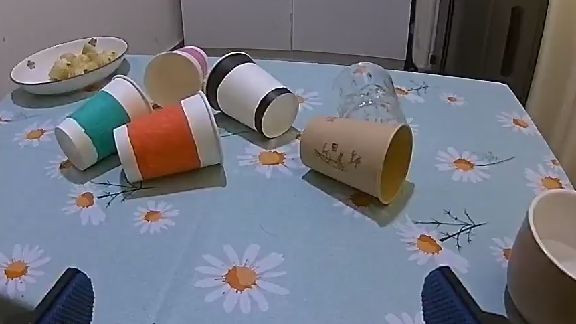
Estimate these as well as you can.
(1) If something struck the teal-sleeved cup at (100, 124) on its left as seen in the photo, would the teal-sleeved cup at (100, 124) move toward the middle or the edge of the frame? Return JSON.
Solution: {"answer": "the middle"}
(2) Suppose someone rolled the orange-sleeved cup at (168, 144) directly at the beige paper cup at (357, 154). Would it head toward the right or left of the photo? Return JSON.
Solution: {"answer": "right"}
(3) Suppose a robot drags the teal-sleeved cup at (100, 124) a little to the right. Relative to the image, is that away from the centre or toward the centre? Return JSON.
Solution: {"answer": "toward the centre"}
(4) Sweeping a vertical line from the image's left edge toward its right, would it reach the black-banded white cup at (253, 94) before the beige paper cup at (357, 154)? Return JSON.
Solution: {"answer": "yes"}
